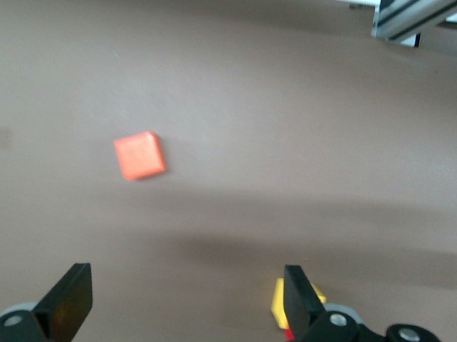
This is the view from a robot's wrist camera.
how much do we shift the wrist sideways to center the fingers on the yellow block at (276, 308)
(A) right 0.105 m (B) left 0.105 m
A
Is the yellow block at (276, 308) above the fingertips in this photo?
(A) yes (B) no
B
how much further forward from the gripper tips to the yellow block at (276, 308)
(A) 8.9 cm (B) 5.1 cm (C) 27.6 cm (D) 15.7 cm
C
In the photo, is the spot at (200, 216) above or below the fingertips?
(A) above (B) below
A
